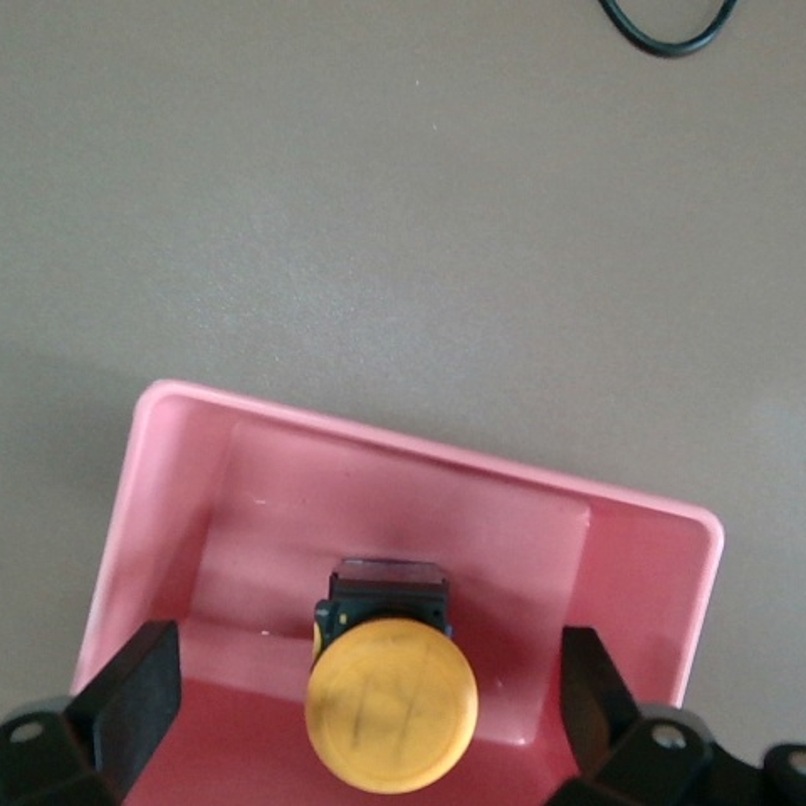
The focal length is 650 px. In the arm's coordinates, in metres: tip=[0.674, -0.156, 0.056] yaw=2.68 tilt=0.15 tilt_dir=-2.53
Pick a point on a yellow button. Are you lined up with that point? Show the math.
Yellow button: at (390, 689)
Where the gripper would land: (376, 642)
Offset right in the image ≈ 0.003 m
Offset up in the image ≈ -0.002 m
Image right, in the arm's axes = (cos(yaw), sin(yaw)) = (cos(2.68), sin(2.68)) = (-0.895, 0.445)
Image up, in the arm's axes = (-sin(yaw), cos(yaw)) = (-0.445, -0.895)
Move = offset right × image right + offset up × image up = 0.003 × (-0.895, 0.445) + (-0.002) × (-0.445, -0.895) = (-0.002, 0.003) m
Goal = tip + move = (0.674, -0.156) + (-0.002, 0.003) = (0.672, -0.153) m
Distance to move = √((-0.002)² + 0.003²) = 0.004 m
Lined up (within 0.02 m)? 0.004 < 0.02, so yes
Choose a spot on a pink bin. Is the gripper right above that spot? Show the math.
Pink bin: at (244, 496)
Where the gripper would land: (376, 642)
Offset right in the image ≈ -0.043 m
Offset up in the image ≈ 0.031 m
Image right, in the arm's axes = (cos(yaw), sin(yaw)) = (cos(2.68), sin(2.68)) = (-0.895, 0.445)
Image up, in the arm's axes = (-sin(yaw), cos(yaw)) = (-0.445, -0.895)
Move = offset right × image right + offset up × image up = -0.043 × (-0.895, 0.445) + 0.031 × (-0.445, -0.895) = (0.025, -0.047) m
Goal = tip + move = (0.674, -0.156) + (0.025, -0.047) = (0.699, -0.203) m
Distance to move = √(0.025² + (-0.047)²) = 0.053 m
Lined up (within 0.02 m)? 0.053 ≥ 0.02, so no
